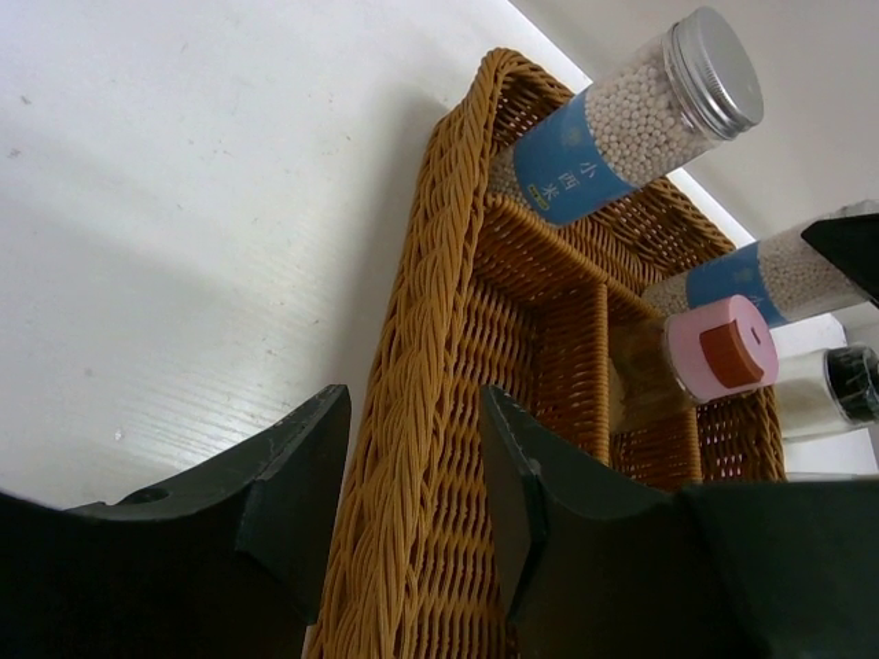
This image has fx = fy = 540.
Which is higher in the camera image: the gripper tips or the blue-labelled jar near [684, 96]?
In the camera image, the blue-labelled jar near [684, 96] appears higher than the gripper tips.
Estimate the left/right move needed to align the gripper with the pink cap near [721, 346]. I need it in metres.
The off-center distance of the pink cap near [721, 346] from the gripper centerline is 0.144 m to the right.
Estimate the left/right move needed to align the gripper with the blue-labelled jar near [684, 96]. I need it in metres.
The off-center distance of the blue-labelled jar near [684, 96] from the gripper centerline is 0.115 m to the right.
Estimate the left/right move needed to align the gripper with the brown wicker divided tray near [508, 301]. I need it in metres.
The off-center distance of the brown wicker divided tray near [508, 301] from the gripper centerline is 0.053 m to the right.
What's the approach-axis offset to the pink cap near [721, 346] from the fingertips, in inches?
The remaining forward travel before the fingers are even with the pink cap near [721, 346] is 3.0 in.
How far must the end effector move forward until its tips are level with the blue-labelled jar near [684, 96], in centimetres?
The approach-axis offset between the TCP and the blue-labelled jar near [684, 96] is 14.3 cm.
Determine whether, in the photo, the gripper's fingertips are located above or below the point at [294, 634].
In the photo, the gripper's fingertips are above the point at [294, 634].
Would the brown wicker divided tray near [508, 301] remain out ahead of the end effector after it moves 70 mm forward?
yes
